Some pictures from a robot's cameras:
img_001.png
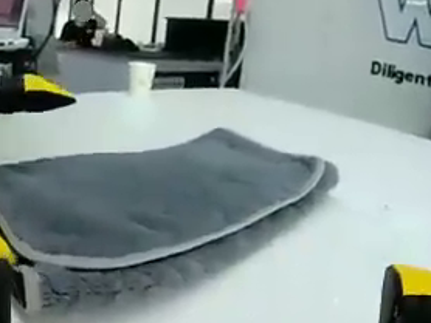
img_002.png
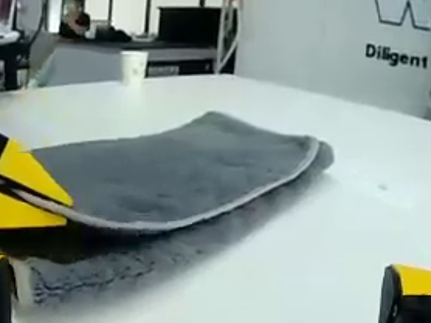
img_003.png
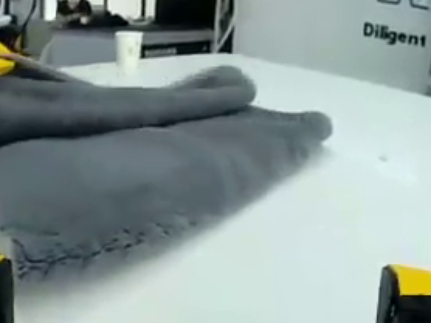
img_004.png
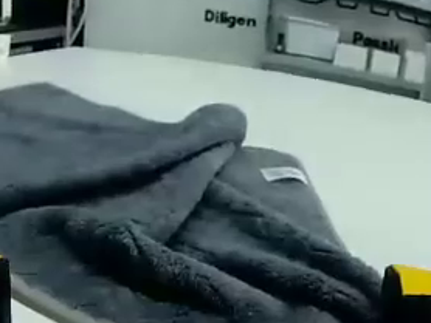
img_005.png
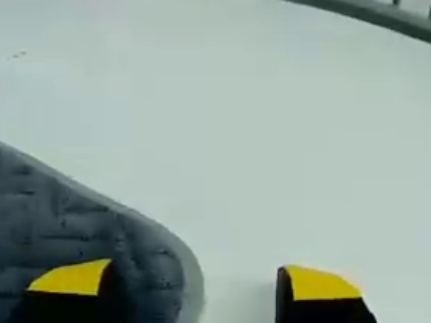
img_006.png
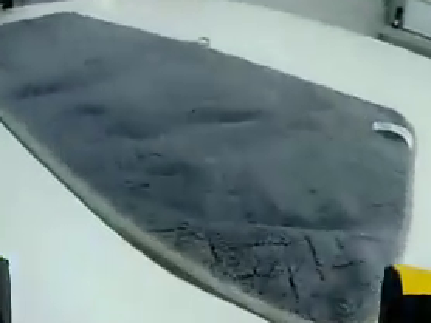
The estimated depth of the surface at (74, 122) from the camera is 24.4 centimetres.
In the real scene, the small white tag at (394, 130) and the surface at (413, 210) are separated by 12.8 centimetres, point to point.
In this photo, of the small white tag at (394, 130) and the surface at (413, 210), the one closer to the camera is the surface at (413, 210).
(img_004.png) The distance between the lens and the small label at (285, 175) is 35.5 centimetres.
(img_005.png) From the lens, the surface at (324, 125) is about 24.7 centimetres away.
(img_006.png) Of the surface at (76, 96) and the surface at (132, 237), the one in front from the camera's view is the surface at (132, 237).
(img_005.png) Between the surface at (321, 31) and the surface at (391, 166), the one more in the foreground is the surface at (391, 166).
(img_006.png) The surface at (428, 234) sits 19.7 centimetres from the camera.
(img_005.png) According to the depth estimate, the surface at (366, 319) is 7.8 centimetres from the camera.
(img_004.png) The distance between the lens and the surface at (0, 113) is 41.4 centimetres.
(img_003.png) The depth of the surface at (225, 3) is 255.3 centimetres.
